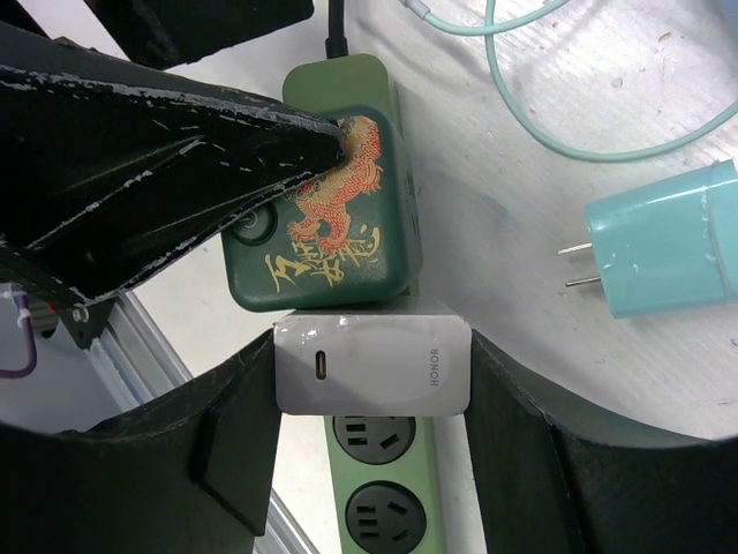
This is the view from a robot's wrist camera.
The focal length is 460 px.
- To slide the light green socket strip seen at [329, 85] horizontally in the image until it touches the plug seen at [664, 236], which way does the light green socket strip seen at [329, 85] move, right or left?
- right
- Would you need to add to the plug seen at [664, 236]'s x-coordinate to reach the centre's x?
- no
